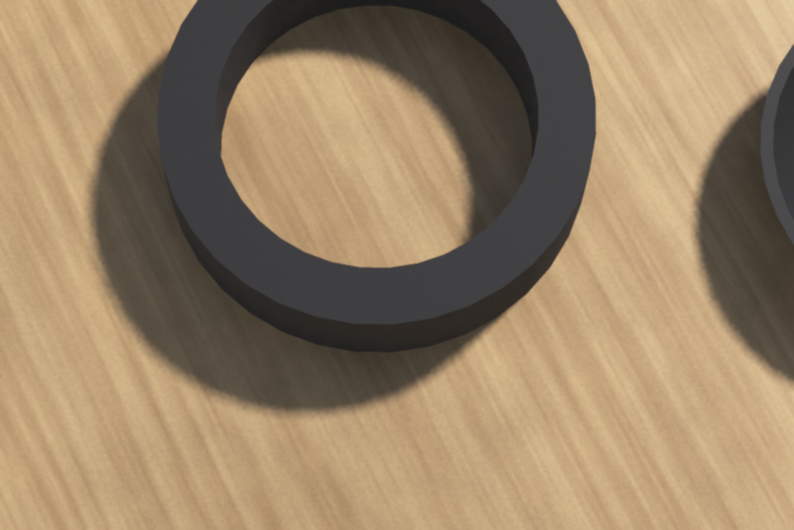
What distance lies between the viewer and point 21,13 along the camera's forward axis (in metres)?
0.596

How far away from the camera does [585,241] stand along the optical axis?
580 mm

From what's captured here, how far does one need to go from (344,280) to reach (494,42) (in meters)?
0.077

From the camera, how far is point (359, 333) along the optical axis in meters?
0.556

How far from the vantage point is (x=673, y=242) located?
1.903ft

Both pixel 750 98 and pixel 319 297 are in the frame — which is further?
pixel 750 98

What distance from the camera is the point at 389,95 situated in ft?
1.938

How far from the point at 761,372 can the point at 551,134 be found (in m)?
0.076

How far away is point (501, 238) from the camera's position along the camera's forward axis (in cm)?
55.5

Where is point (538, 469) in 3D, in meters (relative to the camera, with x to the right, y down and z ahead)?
(0.033, 0.048, 0.563)

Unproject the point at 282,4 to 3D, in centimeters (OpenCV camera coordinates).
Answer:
(-2.8, -6.3, 57.8)

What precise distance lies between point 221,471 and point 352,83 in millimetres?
102

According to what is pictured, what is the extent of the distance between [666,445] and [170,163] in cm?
13.4

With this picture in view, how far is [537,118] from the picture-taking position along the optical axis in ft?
1.863

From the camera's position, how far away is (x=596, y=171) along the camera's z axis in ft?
1.920

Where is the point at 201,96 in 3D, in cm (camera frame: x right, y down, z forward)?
(-4.6, -4.0, 56.4)

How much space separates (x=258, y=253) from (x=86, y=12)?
0.285 ft

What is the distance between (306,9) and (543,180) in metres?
0.077

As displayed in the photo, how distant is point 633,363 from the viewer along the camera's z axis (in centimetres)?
57.1
